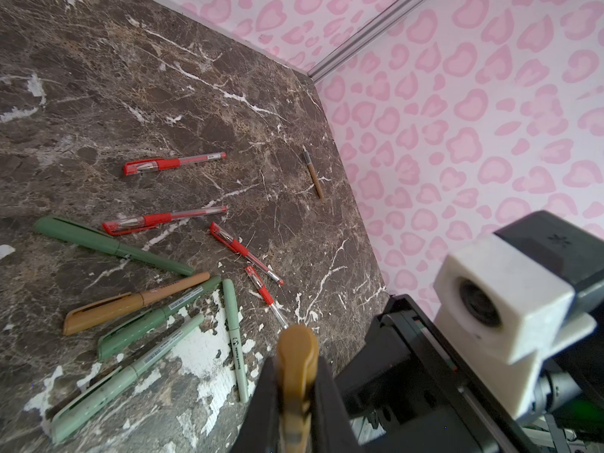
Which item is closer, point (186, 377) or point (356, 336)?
point (186, 377)

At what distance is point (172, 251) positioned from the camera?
284mm

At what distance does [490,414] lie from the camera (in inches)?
4.74

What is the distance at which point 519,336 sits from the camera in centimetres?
8.4

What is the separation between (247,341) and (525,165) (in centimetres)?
75.3

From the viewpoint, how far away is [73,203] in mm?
221

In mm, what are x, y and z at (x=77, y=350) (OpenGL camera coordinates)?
(-182, -94, -199)

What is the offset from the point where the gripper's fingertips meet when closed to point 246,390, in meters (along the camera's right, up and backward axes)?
(-0.064, -0.134, -0.210)

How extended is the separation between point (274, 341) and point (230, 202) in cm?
20.2

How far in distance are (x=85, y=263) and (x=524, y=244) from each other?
0.300 metres

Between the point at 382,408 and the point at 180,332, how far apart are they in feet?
0.661

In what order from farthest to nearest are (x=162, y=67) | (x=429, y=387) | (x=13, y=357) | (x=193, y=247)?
(x=162, y=67) → (x=193, y=247) → (x=13, y=357) → (x=429, y=387)

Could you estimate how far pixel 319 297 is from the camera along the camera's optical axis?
49.7 cm

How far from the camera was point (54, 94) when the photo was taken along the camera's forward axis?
0.757 ft

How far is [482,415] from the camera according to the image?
0.395 feet

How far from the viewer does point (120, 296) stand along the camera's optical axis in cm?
22.8

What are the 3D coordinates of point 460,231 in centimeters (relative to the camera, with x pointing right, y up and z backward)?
(45.4, -1.3, -74.7)

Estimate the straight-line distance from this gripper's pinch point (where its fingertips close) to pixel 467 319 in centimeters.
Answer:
7.3

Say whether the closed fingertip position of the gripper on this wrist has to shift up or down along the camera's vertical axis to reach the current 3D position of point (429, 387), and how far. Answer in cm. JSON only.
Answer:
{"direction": "down", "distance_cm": 2.7}

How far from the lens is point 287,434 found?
80mm

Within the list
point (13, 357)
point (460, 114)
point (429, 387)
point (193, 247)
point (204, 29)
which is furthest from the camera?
point (460, 114)

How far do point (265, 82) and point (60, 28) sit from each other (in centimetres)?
35.8

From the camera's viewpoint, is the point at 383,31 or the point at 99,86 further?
the point at 383,31

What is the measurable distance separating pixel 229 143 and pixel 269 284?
22.2 centimetres

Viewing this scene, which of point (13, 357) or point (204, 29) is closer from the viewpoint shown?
point (13, 357)

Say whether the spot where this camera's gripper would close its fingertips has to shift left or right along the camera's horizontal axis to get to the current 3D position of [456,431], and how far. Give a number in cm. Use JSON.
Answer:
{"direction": "right", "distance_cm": 7.2}

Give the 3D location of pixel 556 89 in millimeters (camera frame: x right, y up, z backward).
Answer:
(569, 287, -589)
